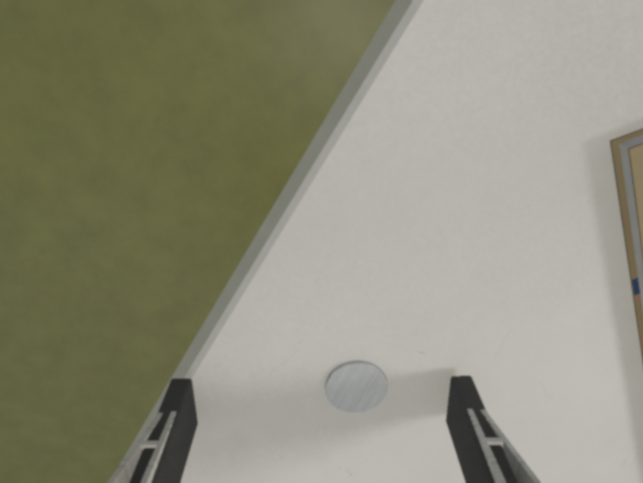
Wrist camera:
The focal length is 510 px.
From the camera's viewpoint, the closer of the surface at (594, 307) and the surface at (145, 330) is the surface at (594, 307).
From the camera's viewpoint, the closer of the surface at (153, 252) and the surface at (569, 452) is the surface at (569, 452).
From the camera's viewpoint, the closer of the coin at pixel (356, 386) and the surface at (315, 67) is the coin at pixel (356, 386).
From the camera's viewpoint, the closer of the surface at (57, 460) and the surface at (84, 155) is the surface at (84, 155).
